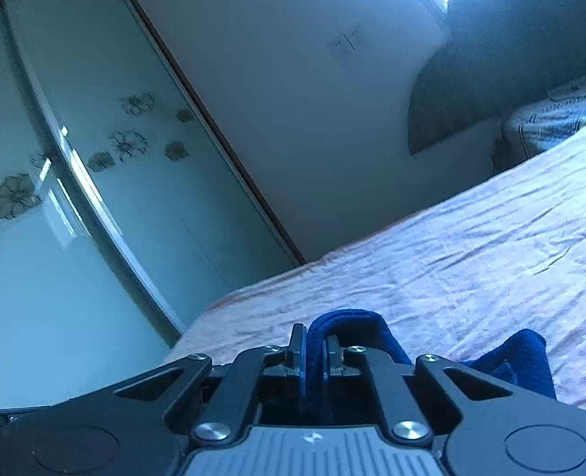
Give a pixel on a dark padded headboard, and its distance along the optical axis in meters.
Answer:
(519, 69), 0.903 meters

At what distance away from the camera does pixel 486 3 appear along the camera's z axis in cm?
84.9

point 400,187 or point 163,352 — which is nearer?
point 163,352

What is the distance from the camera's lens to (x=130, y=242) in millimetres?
1021

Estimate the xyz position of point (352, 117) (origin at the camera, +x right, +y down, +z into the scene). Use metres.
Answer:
(0.232, -0.489, 1.276)

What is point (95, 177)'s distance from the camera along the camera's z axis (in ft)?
3.25

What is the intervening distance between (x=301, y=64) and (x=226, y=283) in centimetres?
94.3

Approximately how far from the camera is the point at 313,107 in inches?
52.22

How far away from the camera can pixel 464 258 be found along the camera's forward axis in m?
0.34

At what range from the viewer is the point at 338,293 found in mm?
470

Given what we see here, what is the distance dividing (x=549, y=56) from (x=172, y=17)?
1.71 meters

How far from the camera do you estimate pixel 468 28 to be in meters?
0.93

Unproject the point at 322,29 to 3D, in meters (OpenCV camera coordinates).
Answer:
(0.105, -0.849, 1.169)

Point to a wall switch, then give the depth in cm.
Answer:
[345,44], 116.2 cm

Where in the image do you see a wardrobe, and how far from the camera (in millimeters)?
(68, 168), 914 millimeters

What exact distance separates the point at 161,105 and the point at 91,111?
1.212ft

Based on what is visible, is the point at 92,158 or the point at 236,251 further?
the point at 236,251

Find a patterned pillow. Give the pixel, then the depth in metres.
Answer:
(578, 114), 0.506 metres

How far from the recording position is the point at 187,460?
0.05m

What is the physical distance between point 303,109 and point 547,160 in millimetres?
1091
